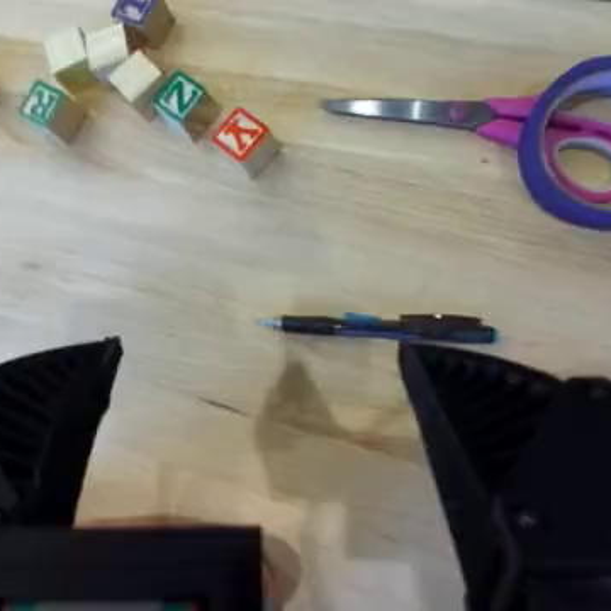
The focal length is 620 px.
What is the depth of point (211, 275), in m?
0.422
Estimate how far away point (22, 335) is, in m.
0.446
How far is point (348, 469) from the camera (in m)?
0.375
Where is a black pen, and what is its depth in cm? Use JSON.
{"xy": [384, 326], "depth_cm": 38.3}
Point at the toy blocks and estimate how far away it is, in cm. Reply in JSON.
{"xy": [143, 77], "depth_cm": 43.4}
